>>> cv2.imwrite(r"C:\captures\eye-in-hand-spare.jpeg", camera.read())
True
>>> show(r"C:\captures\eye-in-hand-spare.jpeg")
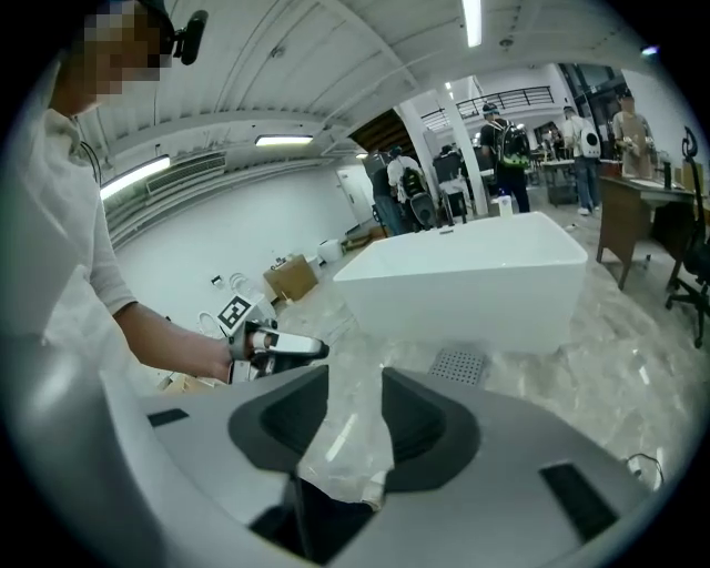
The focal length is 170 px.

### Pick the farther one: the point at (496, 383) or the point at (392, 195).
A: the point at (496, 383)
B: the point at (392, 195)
B: the point at (392, 195)

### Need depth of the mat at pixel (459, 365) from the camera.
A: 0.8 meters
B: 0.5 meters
A: 0.8 meters

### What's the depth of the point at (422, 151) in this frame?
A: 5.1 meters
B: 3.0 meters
B: 3.0 meters

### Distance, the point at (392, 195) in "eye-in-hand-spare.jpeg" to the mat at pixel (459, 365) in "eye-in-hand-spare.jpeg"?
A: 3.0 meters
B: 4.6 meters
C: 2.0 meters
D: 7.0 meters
A: 3.0 meters

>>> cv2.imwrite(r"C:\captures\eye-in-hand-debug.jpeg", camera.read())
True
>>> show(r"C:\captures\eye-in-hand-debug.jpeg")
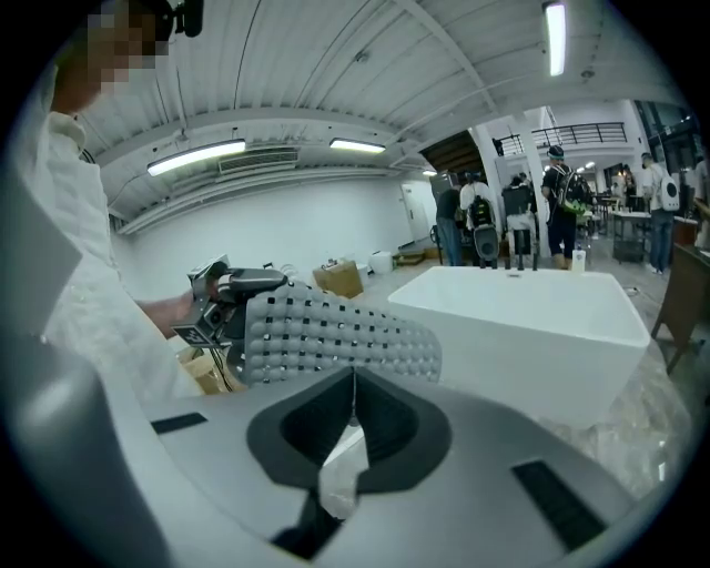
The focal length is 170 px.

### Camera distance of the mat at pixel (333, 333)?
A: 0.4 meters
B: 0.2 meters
B: 0.2 meters

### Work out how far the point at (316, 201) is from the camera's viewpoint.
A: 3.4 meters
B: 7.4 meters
A: 3.4 meters

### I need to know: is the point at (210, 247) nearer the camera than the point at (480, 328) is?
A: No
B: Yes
A: No

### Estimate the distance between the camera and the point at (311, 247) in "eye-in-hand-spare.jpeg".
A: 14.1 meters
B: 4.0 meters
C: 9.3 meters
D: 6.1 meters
B: 4.0 meters

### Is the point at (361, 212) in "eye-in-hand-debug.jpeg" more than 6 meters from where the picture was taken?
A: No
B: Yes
A: No

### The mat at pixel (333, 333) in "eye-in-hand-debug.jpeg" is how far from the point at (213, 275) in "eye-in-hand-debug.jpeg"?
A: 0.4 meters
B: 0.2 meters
B: 0.2 meters

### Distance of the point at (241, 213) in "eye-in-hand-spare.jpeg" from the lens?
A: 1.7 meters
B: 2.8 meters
B: 2.8 meters

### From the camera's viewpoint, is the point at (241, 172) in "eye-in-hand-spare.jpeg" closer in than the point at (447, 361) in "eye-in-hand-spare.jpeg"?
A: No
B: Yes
A: No

